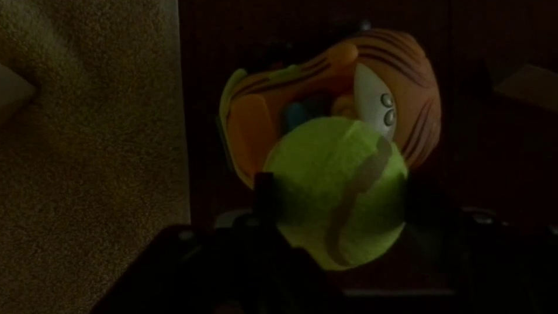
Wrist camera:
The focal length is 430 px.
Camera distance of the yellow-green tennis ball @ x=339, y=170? 15.7 cm.
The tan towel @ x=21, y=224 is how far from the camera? 24.9 cm.
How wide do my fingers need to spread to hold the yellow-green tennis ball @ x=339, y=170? 4.9 cm.
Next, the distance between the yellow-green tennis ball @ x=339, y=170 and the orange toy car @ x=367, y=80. 6.4 cm.
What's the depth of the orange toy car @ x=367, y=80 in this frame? 20.4 cm.
